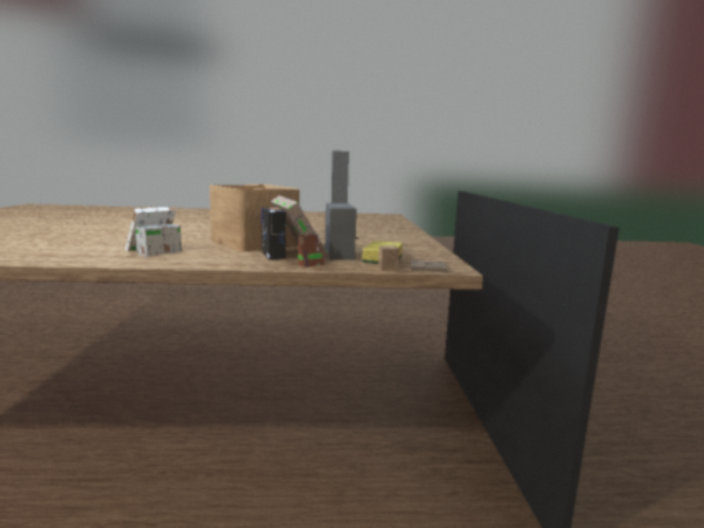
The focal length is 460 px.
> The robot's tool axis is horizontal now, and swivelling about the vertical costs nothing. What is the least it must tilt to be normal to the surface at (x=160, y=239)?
0°
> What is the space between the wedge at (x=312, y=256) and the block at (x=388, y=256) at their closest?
11.2 centimeters
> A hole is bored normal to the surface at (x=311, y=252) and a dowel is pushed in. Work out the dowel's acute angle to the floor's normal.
70°
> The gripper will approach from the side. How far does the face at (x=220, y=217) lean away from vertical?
0°
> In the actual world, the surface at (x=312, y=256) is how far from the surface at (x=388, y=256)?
15.4 centimeters
